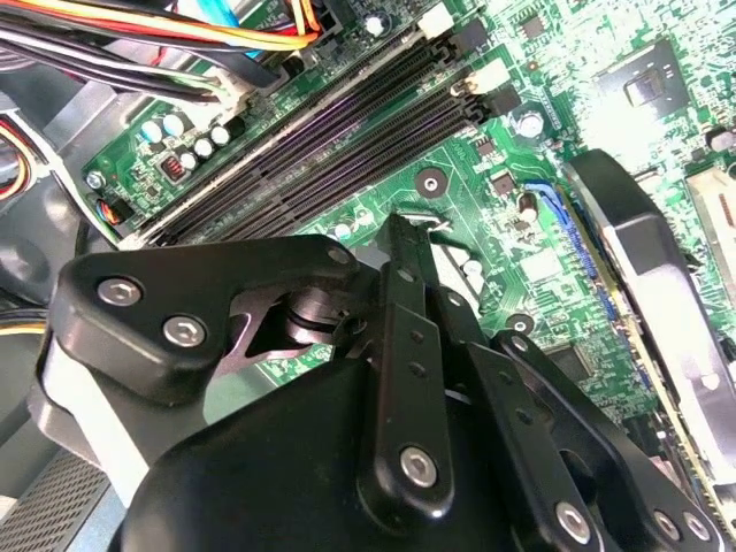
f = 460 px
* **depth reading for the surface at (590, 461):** 9.5 centimeters
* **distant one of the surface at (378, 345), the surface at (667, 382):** The surface at (667, 382)
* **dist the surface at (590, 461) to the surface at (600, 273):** 4.2 centimeters
